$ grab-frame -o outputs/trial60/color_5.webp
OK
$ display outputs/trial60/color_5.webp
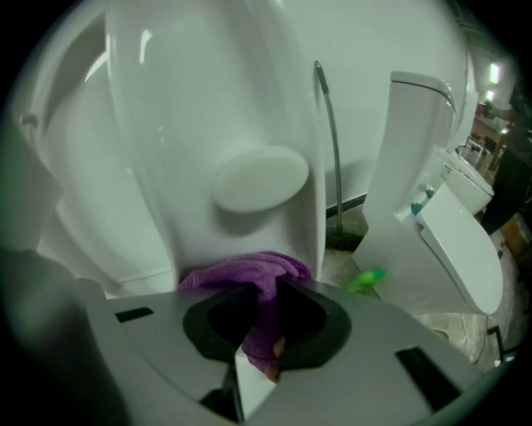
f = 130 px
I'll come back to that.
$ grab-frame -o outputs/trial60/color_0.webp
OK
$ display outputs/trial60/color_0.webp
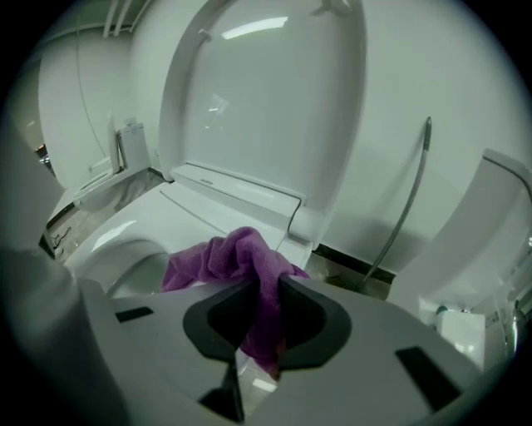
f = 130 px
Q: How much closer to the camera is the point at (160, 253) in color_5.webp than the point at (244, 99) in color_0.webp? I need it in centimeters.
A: 3.4 centimeters
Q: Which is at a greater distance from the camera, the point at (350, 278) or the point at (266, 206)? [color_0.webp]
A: The point at (350, 278)
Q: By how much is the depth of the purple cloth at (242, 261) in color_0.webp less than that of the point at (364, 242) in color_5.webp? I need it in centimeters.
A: 32.4 centimeters
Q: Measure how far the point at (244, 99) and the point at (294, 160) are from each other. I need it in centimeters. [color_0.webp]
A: 13.2 centimeters
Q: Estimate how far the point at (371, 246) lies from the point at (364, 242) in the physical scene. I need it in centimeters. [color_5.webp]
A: 3.9 centimeters
